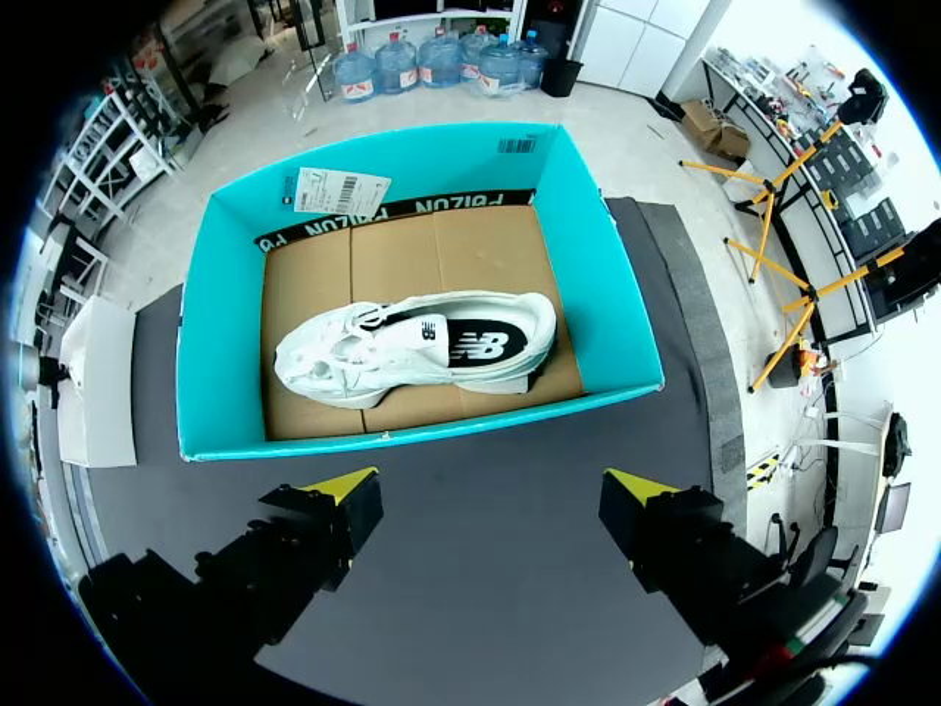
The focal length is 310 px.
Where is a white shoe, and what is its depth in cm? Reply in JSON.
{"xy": [419, 346], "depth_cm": 25.4}
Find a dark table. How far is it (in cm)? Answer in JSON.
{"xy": [485, 590], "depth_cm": 29.7}
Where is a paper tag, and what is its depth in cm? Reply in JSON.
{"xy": [334, 187], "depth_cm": 27.5}
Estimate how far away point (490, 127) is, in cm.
24.5
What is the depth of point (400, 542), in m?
0.300
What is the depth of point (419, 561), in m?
0.298
